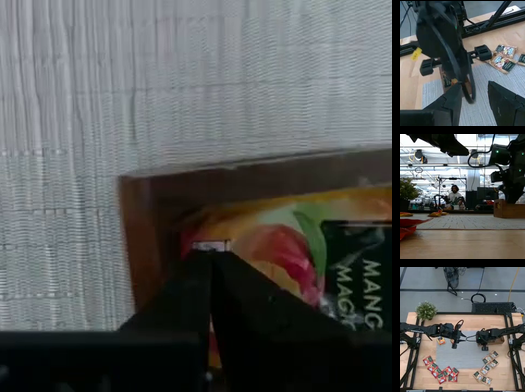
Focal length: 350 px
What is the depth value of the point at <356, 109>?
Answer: 0.133m
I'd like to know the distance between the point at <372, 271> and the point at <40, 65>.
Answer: 0.127m
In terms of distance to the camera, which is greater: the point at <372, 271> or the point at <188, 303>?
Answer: The point at <372, 271>
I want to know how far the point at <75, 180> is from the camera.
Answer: 0.127m
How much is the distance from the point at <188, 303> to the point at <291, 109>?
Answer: 0.089m
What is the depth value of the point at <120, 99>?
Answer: 0.126m
